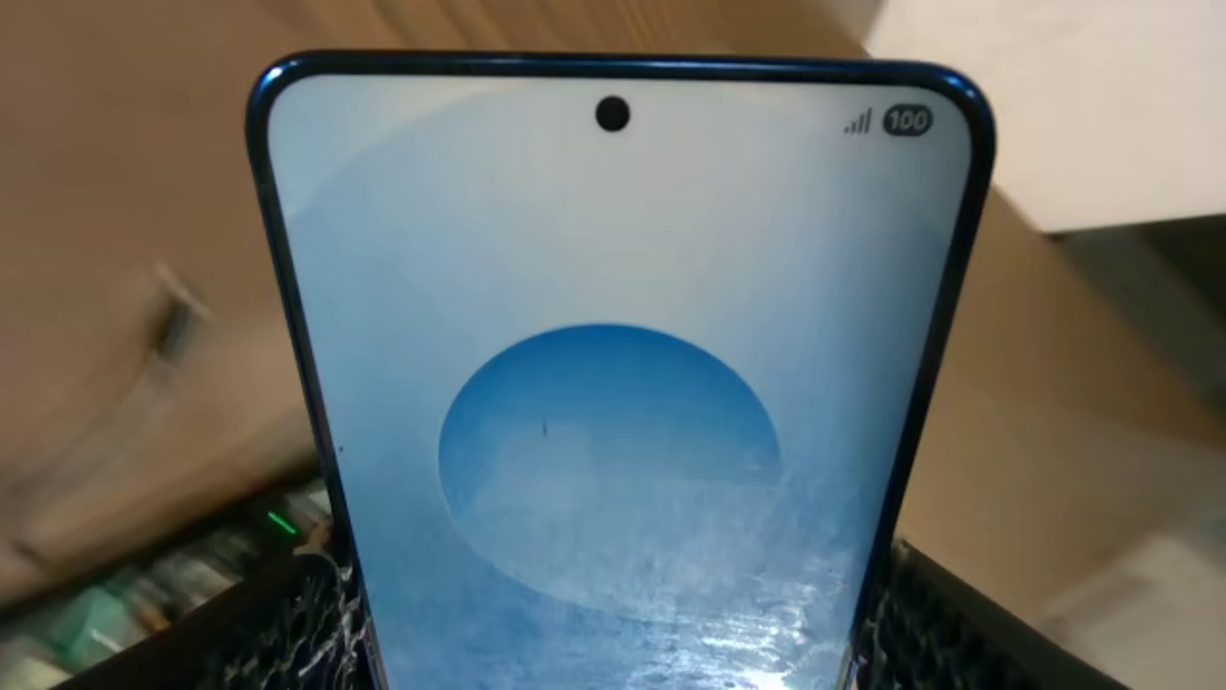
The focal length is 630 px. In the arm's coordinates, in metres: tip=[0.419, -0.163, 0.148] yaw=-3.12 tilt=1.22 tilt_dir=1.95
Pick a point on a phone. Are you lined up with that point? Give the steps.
Phone: pixel (619, 252)
Going straight down, the gripper lands at: (611, 565)
Gap right in the picture ~ 0.030 m
Gap up in the picture ~ 0.022 m
Picture right, in the arm's axes = (cos(yaw), sin(yaw)) = (cos(-3.12), sin(-3.12)) = (-1.000, -0.022)
Picture up, in the arm's axes = (-sin(yaw), cos(yaw)) = (0.022, -1.000)
Move = gap right * picture right + gap up * picture up = 0.030 * (-1.000, -0.022) + 0.022 * (0.022, -1.000) = (-0.030, -0.023) m
Target = tip + move = (0.419, -0.163) + (-0.030, -0.023) = (0.389, -0.186) m
Distance to move = sqrt((-0.030)**2 + (-0.023)**2) = 0.038 m
Lined up (within 0.02 m)? 0.038 >= 0.02, so no
